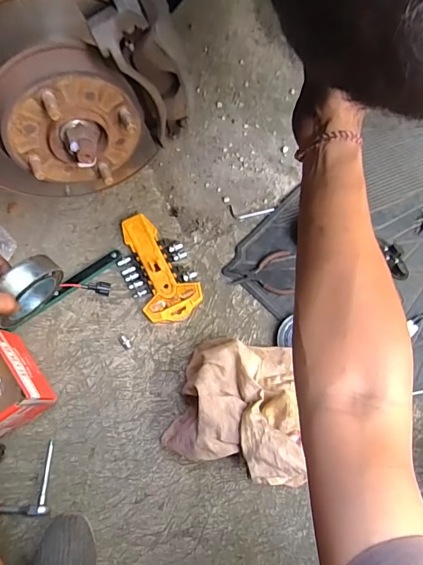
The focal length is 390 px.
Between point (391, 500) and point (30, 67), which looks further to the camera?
point (30, 67)

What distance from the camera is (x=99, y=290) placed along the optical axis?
608 mm

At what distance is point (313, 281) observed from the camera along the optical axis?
33.6 centimetres

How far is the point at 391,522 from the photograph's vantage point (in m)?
0.21

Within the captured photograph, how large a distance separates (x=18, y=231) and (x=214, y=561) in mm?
700

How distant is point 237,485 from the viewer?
23.90 inches

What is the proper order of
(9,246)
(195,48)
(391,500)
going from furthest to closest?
(195,48)
(9,246)
(391,500)

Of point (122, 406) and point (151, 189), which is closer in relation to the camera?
point (122, 406)

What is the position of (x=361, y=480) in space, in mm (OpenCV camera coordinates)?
(96, 127, 226)

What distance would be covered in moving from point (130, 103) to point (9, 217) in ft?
1.57

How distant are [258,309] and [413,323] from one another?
0.29 meters

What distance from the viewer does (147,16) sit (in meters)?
0.40

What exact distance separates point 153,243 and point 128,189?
0.13 metres

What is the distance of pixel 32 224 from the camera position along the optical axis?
31.60 inches

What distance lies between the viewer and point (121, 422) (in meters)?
0.66

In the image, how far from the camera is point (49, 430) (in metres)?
0.66

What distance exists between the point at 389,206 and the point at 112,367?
0.63 metres

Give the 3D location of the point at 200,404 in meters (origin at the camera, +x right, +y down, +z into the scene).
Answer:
(-0.017, 0.183, 0.553)

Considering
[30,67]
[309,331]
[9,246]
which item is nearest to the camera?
[309,331]

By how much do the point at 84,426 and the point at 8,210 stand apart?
0.46 meters

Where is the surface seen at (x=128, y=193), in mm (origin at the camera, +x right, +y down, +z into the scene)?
(-164, -170, 810)

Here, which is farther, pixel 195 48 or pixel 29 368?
pixel 195 48

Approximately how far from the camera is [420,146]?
0.83m
